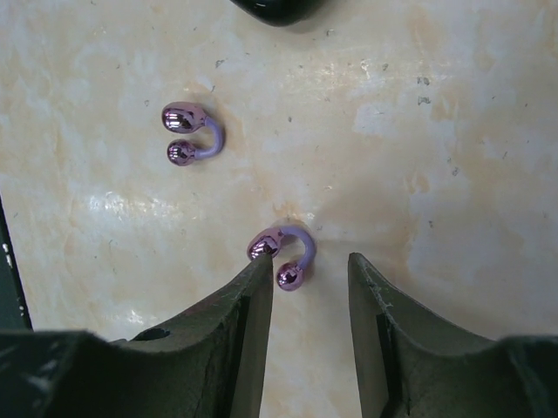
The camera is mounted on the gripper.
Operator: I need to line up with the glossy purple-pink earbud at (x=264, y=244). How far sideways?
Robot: 2.1 cm left.
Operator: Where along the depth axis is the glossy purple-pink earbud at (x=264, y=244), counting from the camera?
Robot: Approximately 16.8 cm.
